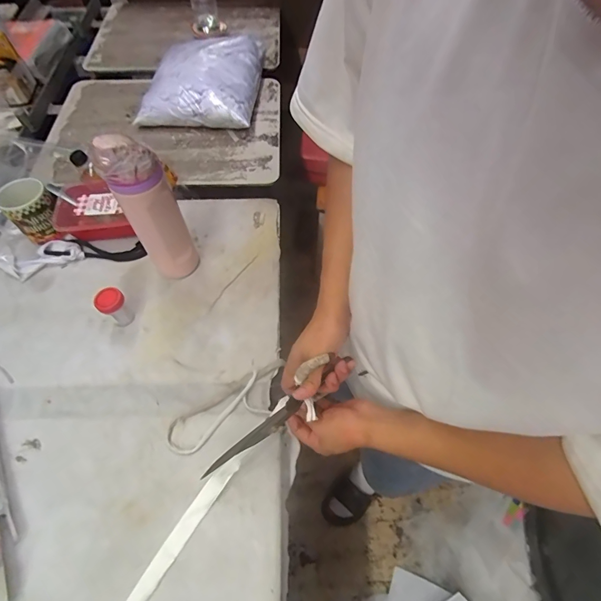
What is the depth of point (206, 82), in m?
0.91
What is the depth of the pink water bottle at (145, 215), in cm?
59.6
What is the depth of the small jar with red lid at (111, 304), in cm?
63.0
